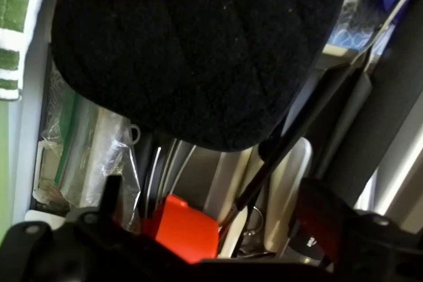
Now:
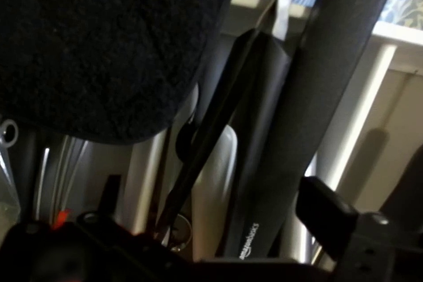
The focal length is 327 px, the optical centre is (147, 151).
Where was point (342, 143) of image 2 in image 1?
[402, 160]
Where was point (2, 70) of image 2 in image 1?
[152, 97]
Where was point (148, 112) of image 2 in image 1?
[251, 131]
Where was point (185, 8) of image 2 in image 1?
[287, 61]
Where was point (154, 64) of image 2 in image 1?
[259, 99]
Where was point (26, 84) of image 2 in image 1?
[167, 107]
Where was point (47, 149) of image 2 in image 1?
[159, 147]
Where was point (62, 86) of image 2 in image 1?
[192, 110]
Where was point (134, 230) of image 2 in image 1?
[220, 215]
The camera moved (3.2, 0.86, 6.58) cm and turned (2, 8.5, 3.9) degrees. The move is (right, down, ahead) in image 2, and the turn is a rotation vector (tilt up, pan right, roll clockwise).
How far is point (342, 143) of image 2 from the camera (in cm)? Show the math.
Match in image 1: (402, 160)
Lens distortion: small
Without the rotation = (402, 160) rotated by (-2, -8.5, -3.9) degrees = (332, 156)
Parallax in y = 156 - 143 = 13 px
Pixels from centre = 156 - 151 = 5 px
Depth = (focal length * move down - pixels from centre * move ahead) / parallax = (327 * 0.86 - 5 * 6.58) / 13 = (281.22 - 32.9) / 13 = 248.32 / 13 = 19.1 cm
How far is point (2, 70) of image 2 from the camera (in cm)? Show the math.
Match in image 1: (152, 97)
Lens distortion: small
Without the rotation = (152, 97) rotated by (-2, -8.5, -3.9) degrees = (100, 110)
Parallax in x = 100 - 2 = 98 px
Pixels from centre = 100 - 147 = -47 px
Depth = (focal length * move right - pixels from centre * move ahead) / parallax = (327 * 3.2 - (-47) * 6.58) / 98 = (1046.4 - (-309.26)) / 98 = 1355.66 / 98 = 13.8 cm
